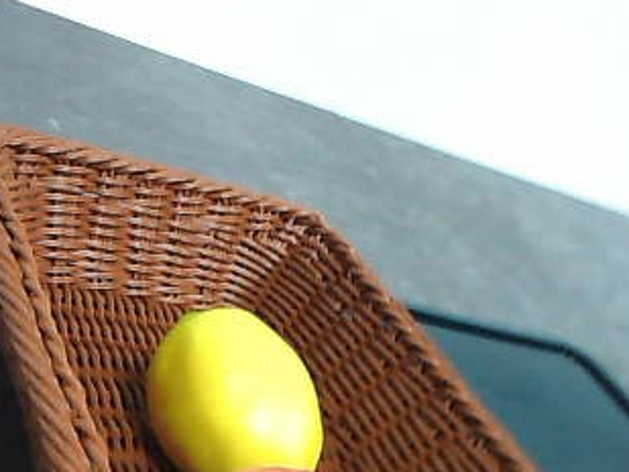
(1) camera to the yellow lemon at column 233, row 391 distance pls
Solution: I'd estimate 0.295 meters.
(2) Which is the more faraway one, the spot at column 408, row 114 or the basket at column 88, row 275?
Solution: The more distant is the spot at column 408, row 114.
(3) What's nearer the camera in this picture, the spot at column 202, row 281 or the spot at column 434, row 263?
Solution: The spot at column 202, row 281 is the nearer one.
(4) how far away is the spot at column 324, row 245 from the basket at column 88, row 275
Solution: My estimate is 0.117 meters.
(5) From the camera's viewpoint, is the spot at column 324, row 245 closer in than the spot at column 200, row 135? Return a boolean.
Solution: true
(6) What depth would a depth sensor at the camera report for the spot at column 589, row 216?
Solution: I'd say 1.081 meters.
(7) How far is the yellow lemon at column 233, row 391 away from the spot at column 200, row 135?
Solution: Somewhere around 0.406 meters.
